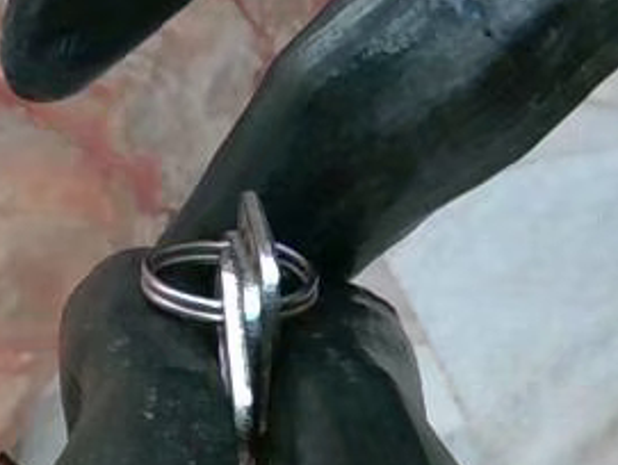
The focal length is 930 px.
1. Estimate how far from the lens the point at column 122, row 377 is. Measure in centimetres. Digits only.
7.1
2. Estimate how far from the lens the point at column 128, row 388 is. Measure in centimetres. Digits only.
7.0
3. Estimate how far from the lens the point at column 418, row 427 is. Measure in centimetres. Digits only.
6.9
